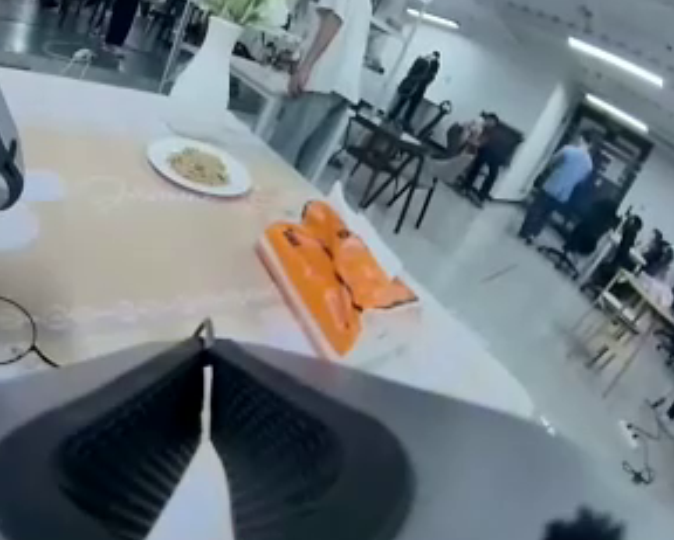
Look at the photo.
1. For my depth test, please say which of the spot at 483,17 and the spot at 363,155 is the farther object.
(A) the spot at 363,155
(B) the spot at 483,17
(B)
2. How much distance lies between the spot at 237,26 and the spot at 483,17, point to point?
(A) 306 centimetres
(B) 616 centimetres
(B)
3. Please estimate how far the spot at 513,12 lies from the spot at 38,106.
(A) 422 centimetres
(B) 907 centimetres
(C) 619 centimetres
(D) 288 centimetres
(C)
